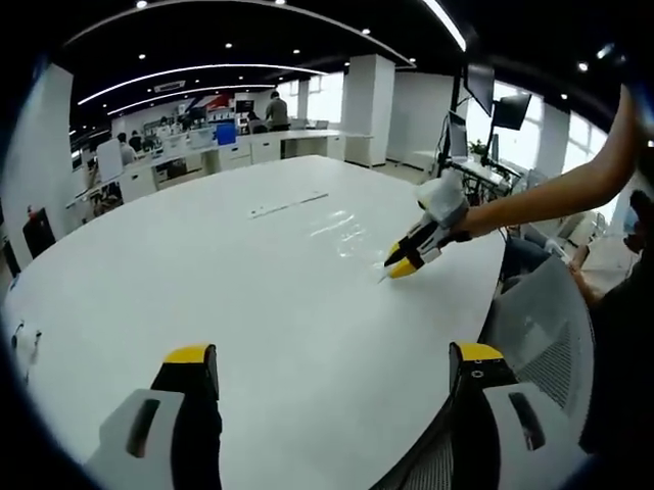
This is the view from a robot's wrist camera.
Q1. Which one is closer up, the point at (384,109) or the point at (286,91)?
[1] the point at (384,109) [2] the point at (286,91)
A1. 1

Q2. Determine the distance from the point at (384,109) to the point at (483,370).
[1] 7626 millimetres [2] 3313 millimetres [3] 5027 millimetres [4] 11570 millimetres
A2. 3

Q3. Say which is nearer to the lens: the point at (390,167) or the point at (391,324).
[1] the point at (391,324) [2] the point at (390,167)
A3. 1

Q4. Of the point at (347,331) and the point at (332,183), which is a longer way from the camera?
[1] the point at (332,183) [2] the point at (347,331)
A4. 1

Q5. Estimate the camera's range to the point at (483,370).
[1] 65 millimetres [2] 31 millimetres [3] 15 millimetres [4] 134 millimetres
A5. 1

Q6. Estimate the real-world distance between the point at (391,324) and the point at (390,167).
[1] 4899 millimetres [2] 2980 millimetres
A6. 1

Q7. In the actual world, the point at (347,331) is how far from the point at (286,91)?
[1] 7854 millimetres [2] 15130 millimetres
A7. 1

